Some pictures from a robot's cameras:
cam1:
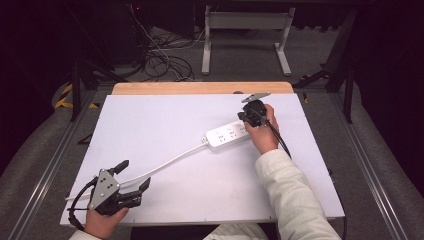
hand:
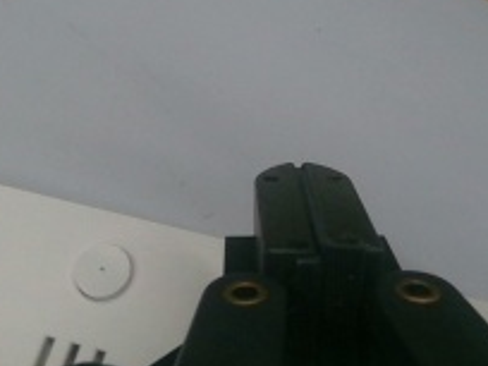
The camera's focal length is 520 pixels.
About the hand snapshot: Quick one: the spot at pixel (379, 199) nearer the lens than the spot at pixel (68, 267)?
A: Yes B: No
B: No
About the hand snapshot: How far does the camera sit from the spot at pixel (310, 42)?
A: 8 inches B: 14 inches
A: 8 inches
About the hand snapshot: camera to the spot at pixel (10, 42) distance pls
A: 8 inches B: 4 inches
A: 8 inches
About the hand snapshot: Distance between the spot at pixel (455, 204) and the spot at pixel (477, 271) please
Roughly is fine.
1 inch
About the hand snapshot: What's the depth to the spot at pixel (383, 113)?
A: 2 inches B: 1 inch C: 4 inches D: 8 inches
D: 8 inches
